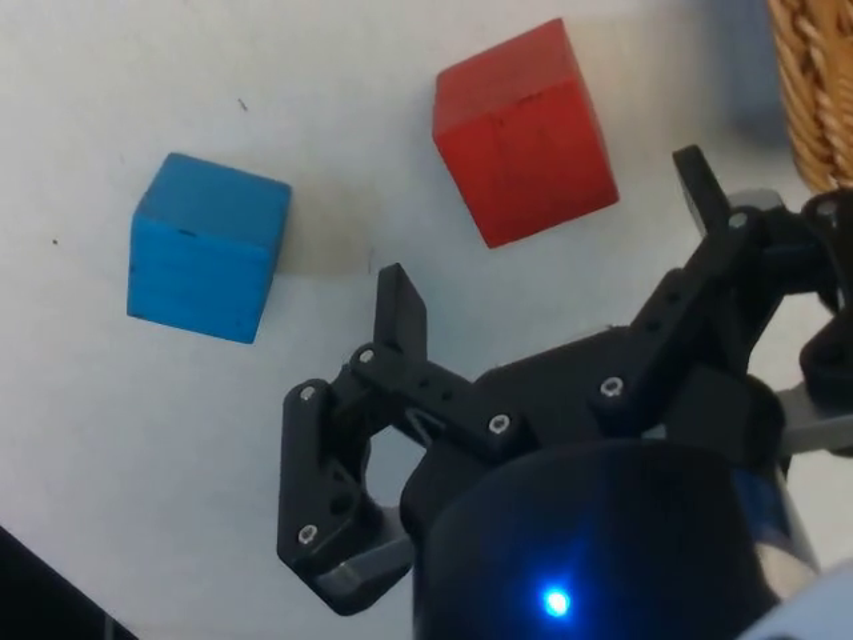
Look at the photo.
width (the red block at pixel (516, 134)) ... 5 cm
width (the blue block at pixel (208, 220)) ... 5 cm
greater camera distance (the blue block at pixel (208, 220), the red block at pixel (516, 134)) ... the blue block
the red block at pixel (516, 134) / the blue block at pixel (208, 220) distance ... 12 cm
